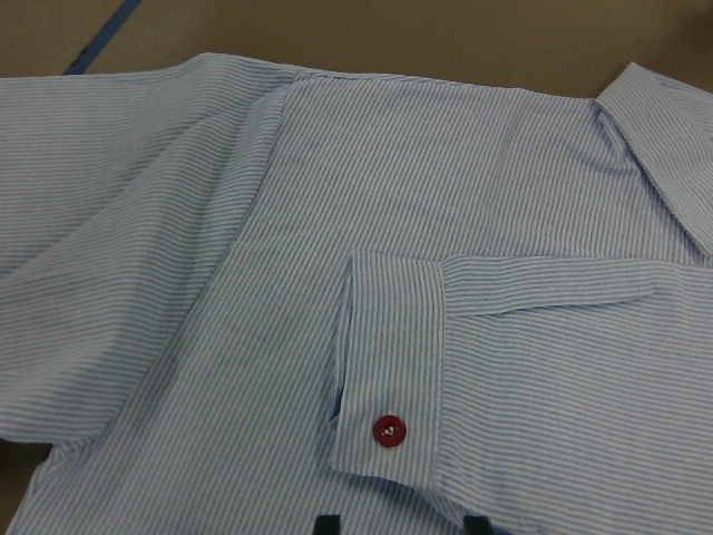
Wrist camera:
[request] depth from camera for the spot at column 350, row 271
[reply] 25.2 centimetres
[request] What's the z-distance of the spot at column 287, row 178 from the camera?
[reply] 27.2 centimetres
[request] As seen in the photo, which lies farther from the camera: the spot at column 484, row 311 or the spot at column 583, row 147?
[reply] The spot at column 583, row 147
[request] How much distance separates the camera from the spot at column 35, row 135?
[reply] 27.7 centimetres
